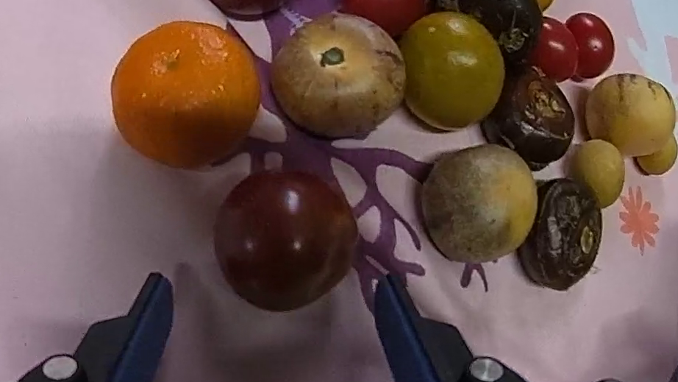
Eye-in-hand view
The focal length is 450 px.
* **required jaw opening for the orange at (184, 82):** 43 millimetres
